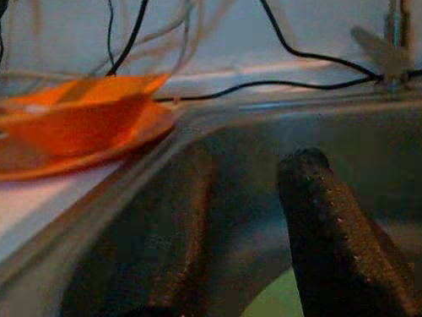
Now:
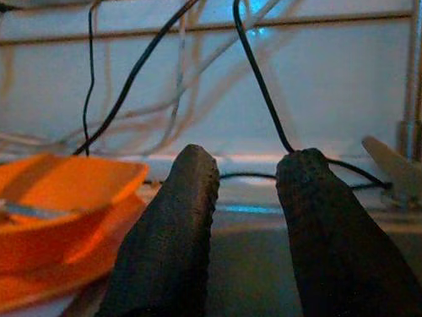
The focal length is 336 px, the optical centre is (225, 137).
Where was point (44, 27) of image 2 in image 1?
out of view
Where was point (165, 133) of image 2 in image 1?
[180, 54]
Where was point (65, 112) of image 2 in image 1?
[91, 47]
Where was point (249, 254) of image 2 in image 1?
[259, 139]
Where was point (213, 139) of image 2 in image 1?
[223, 55]
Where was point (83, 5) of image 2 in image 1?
out of view
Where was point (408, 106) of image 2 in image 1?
out of view
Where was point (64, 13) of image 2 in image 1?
out of view
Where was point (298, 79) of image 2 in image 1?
out of view
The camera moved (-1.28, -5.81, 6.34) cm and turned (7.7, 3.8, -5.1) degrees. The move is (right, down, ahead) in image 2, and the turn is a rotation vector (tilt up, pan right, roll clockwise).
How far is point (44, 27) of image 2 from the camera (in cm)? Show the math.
In image 1: out of view, so can't triangulate
Estimated depth ≈ 43.5 cm
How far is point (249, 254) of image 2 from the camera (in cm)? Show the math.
In image 1: (259, 139)
Lens distortion: small
Without the rotation = (259, 139) rotated by (-7.7, -3.8, 5.1) degrees = (235, 186)
Disparity in y = 186 − 254 = -68 px
Pixels from centre = 186 − 137 = 49 px
Depth = (focal length × move down − pixels from centre × move ahead) ÷ disparity = (336 × (-5.81) − 49 × 6.34) ÷ (-68) = (-1952.16 − 310.66) ÷ (-68) = -2262.82 ÷ (-68) = 33.3 cm
